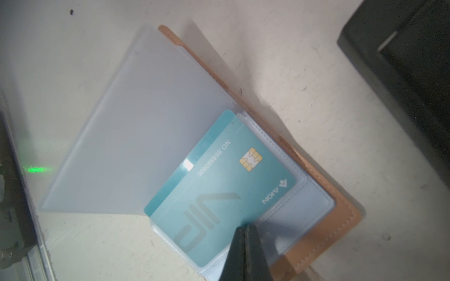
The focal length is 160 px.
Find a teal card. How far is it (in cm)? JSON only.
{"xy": [238, 179], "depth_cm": 9.2}
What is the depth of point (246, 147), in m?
0.089
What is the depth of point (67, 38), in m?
0.179
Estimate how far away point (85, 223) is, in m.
0.163
